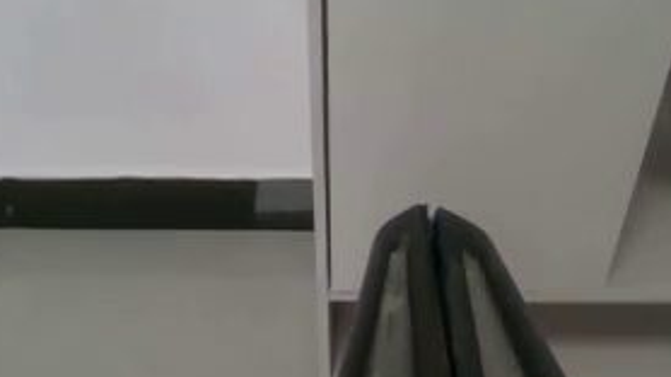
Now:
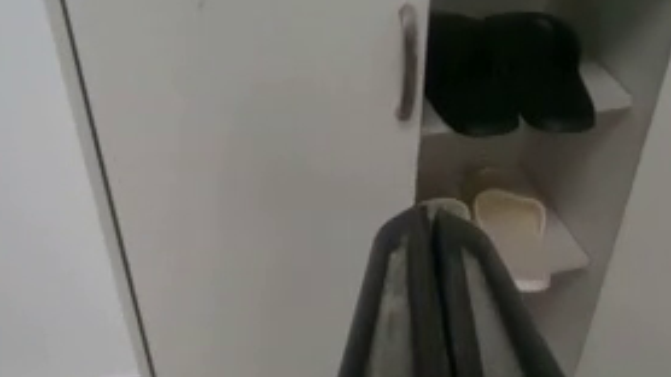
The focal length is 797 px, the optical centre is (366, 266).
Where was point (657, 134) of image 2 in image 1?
out of view
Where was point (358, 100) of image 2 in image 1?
out of view
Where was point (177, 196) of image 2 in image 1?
out of view
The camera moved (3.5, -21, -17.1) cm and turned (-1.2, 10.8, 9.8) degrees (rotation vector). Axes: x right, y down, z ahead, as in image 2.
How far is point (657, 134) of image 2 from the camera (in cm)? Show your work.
Same point in image 1: out of view, so can't triangulate
Depth by eye ≈ 59.7 cm
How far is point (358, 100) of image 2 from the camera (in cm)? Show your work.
Same point in image 1: out of view, so can't triangulate
Depth by eye ≈ 50.0 cm
